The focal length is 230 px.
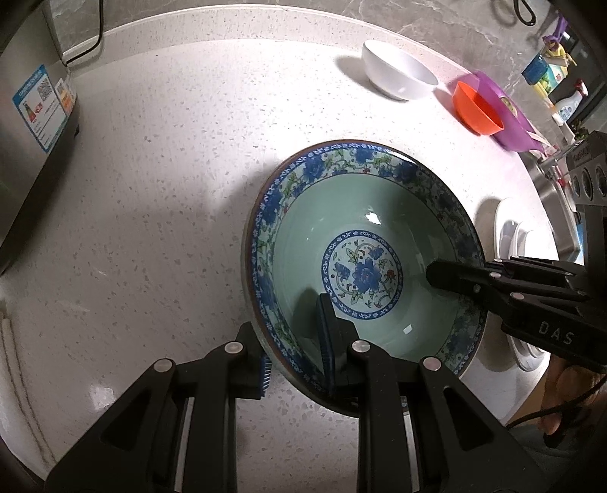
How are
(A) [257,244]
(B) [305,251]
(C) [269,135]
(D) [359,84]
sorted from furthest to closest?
1. (D) [359,84]
2. (C) [269,135]
3. (B) [305,251]
4. (A) [257,244]

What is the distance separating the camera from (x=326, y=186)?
141 millimetres

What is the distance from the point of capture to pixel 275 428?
0.399ft

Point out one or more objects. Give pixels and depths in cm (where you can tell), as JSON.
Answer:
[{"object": "orange bowl", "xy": [478, 110], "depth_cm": 26.4}, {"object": "purple dish", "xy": [508, 113]}, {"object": "speckled white counter", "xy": [159, 182], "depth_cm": 15.9}, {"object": "white bowl", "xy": [398, 72], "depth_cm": 20.3}]

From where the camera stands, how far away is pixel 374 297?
0.148 m

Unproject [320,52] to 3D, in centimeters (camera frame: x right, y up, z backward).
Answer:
(2.8, 30.2, -26.8)

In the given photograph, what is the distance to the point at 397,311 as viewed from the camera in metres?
0.146

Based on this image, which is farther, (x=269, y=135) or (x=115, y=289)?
(x=269, y=135)

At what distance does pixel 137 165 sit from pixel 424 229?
239mm

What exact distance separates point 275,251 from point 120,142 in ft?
0.626

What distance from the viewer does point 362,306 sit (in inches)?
5.74

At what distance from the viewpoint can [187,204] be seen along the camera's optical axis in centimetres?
15.9

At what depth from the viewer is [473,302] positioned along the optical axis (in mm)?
124

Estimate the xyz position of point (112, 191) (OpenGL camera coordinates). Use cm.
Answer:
(-15.7, 4.7, -14.3)

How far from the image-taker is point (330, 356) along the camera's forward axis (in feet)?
0.248

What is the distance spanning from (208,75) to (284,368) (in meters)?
0.295

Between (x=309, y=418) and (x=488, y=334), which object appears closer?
(x=309, y=418)

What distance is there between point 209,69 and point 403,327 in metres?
0.331
